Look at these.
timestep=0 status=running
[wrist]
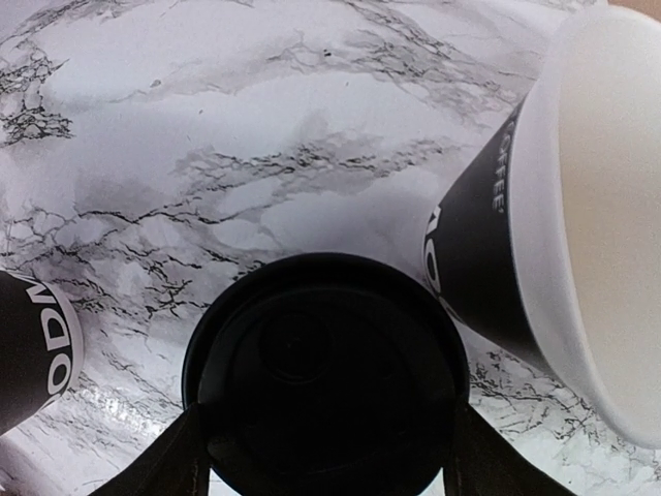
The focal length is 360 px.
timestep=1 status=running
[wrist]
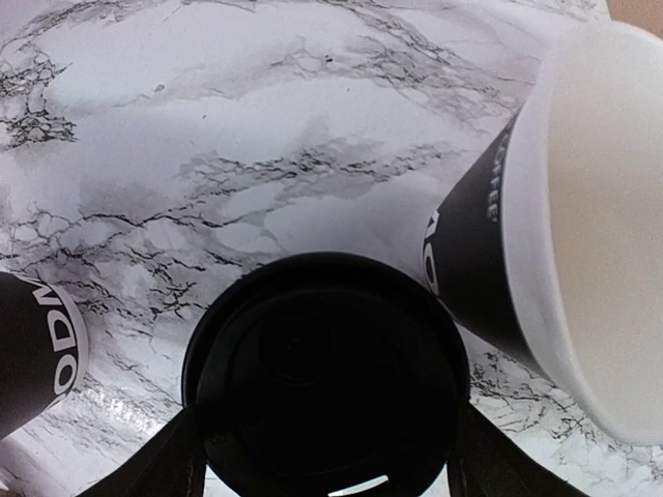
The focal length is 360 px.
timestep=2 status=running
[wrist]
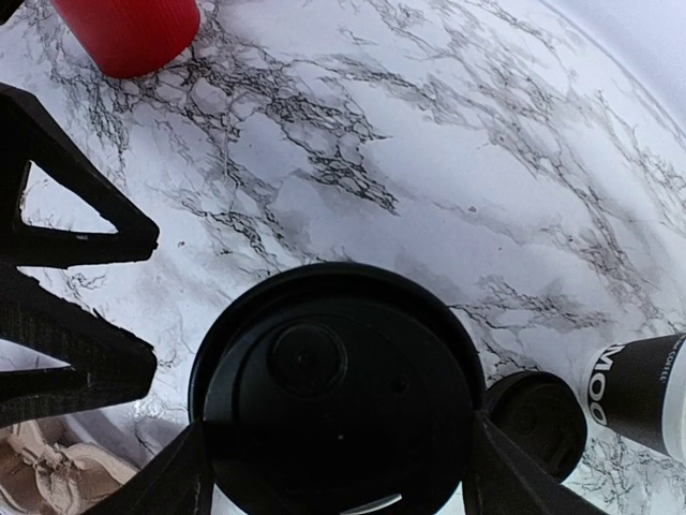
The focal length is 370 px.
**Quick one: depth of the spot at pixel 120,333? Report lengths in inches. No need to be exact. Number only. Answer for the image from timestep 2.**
3

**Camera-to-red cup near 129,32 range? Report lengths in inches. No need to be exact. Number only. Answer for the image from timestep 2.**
8

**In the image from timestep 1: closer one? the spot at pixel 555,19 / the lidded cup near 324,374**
lidded cup near 324,374

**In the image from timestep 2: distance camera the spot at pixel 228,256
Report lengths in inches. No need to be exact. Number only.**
9

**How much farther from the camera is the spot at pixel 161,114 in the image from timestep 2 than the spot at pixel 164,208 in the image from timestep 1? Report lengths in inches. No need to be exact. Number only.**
4

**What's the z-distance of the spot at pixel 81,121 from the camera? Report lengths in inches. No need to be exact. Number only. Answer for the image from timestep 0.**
6

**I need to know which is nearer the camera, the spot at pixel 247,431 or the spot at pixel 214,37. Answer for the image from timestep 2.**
spot at pixel 247,431

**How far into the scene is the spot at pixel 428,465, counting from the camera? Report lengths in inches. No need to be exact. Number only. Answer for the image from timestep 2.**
3

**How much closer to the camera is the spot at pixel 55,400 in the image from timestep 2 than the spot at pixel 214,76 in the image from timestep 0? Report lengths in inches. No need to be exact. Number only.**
4

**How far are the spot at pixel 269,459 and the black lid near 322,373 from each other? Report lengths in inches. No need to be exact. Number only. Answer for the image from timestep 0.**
1

